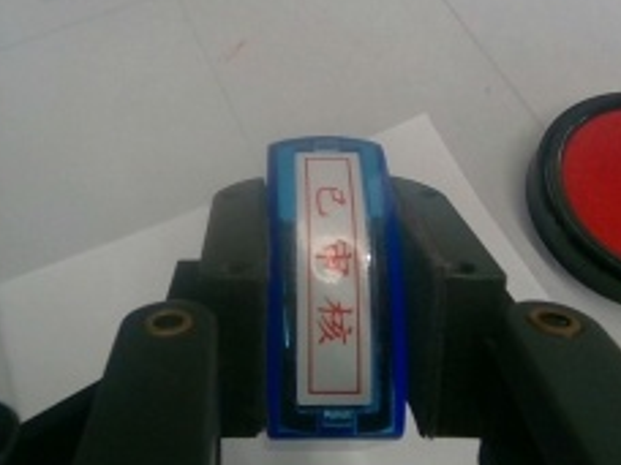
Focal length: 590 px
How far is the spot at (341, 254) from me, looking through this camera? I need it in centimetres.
It's 8.9 centimetres away.
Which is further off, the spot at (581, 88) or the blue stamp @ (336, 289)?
Looks like the spot at (581, 88).
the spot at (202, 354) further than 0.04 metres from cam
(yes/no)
yes
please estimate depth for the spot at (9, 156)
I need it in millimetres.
Estimated at 196 millimetres.
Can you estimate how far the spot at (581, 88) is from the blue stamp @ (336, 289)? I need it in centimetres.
Roughly 16.1 centimetres.
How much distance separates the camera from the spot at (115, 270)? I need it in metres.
0.179 metres.
